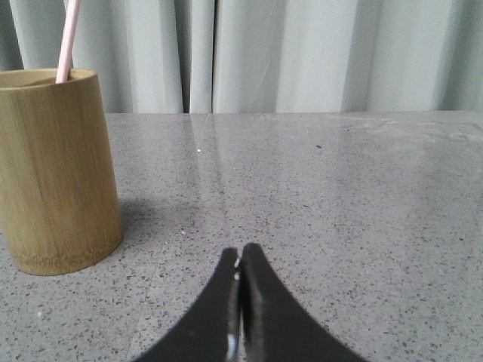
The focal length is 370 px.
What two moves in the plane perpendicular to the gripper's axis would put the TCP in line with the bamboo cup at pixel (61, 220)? left 11.9 cm, then down 4.4 cm
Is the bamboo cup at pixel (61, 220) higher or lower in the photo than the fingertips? higher
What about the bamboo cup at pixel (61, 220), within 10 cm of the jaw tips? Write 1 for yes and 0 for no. 0
